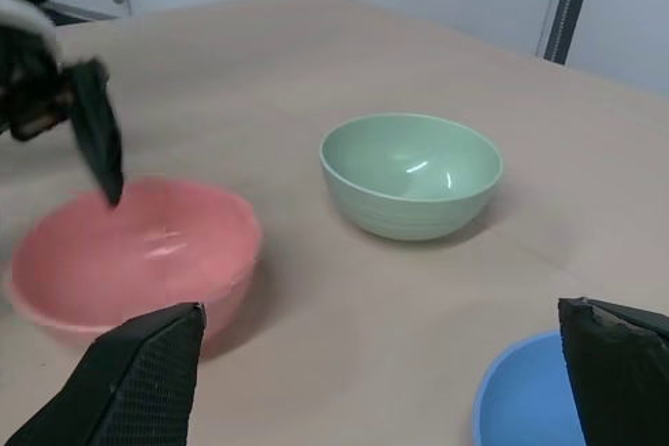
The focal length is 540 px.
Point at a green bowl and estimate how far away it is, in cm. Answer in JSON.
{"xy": [409, 177], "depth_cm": 43.8}
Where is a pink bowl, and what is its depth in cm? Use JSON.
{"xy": [96, 266], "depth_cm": 31.9}
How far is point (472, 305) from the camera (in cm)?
33.8
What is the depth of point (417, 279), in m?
0.354
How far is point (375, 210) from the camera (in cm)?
34.5
